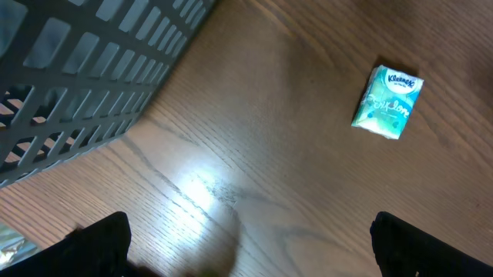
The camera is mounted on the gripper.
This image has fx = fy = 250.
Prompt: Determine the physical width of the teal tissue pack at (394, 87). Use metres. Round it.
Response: 0.05 metres.

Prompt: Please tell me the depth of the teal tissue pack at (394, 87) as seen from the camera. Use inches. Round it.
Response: 11 inches.

